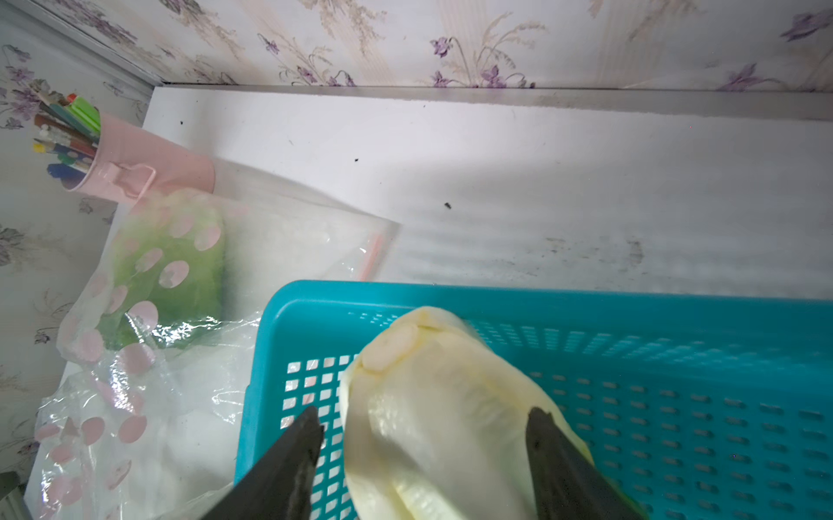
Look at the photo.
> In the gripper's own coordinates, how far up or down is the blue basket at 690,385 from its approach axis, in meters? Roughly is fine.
down: 0.06
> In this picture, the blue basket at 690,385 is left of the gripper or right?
right
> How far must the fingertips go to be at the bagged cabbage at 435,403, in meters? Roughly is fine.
0.01
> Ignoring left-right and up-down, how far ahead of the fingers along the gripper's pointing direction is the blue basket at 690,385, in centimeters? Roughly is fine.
6
